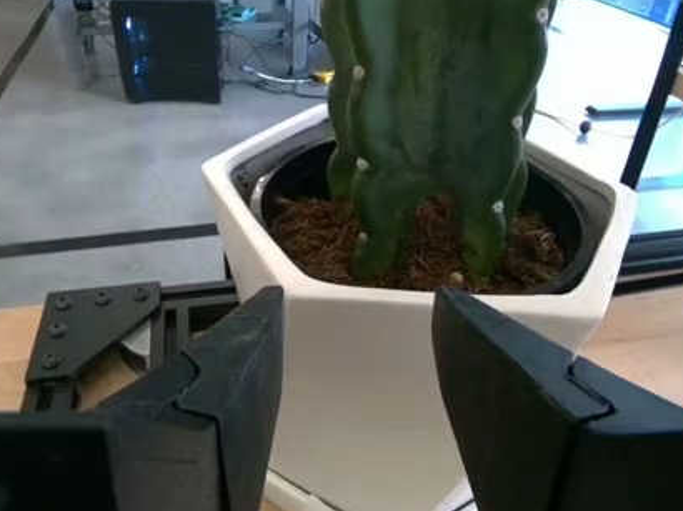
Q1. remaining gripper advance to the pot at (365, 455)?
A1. 5 centimeters

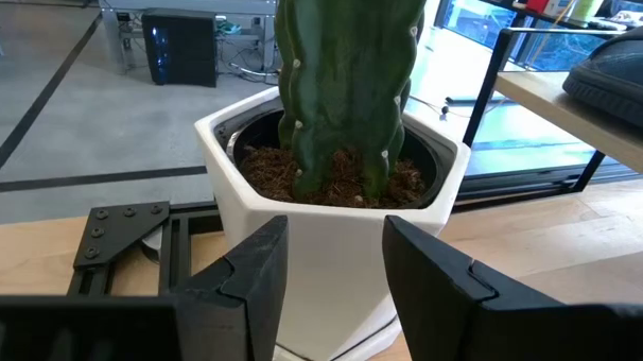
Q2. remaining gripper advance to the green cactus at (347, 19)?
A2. 5 centimeters

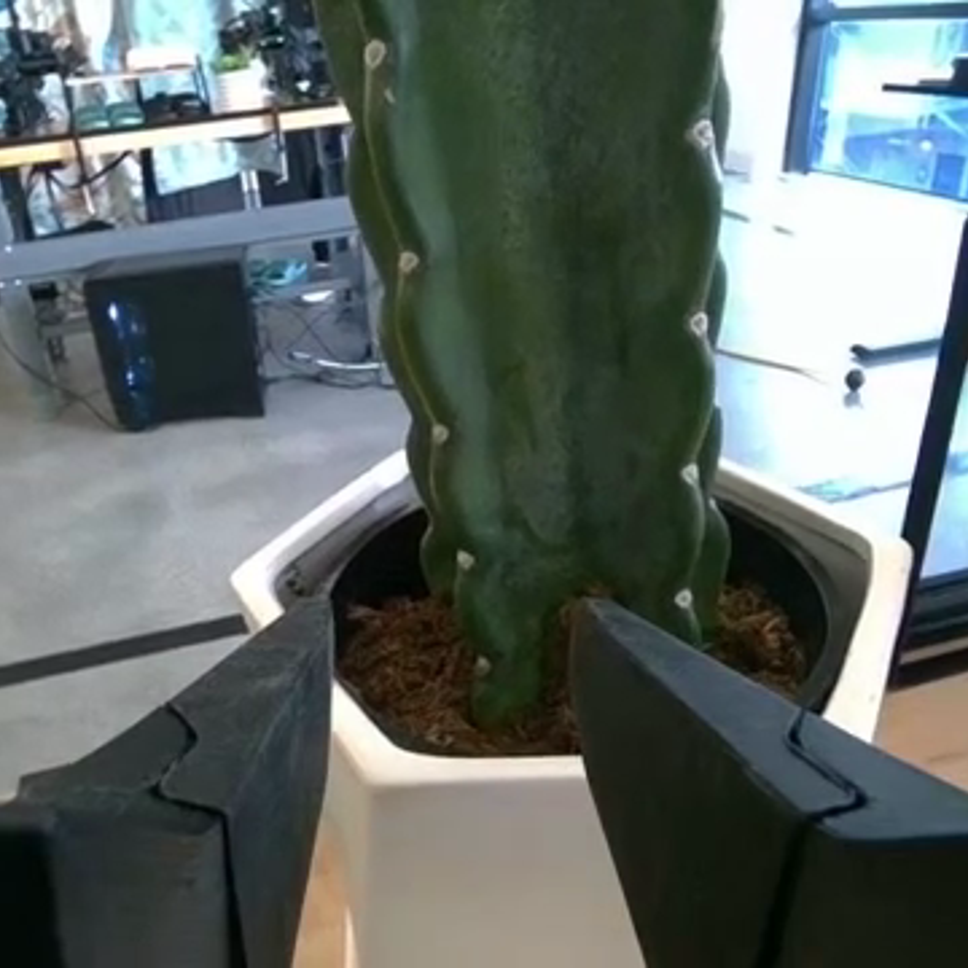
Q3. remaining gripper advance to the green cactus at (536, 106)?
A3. 5 centimeters

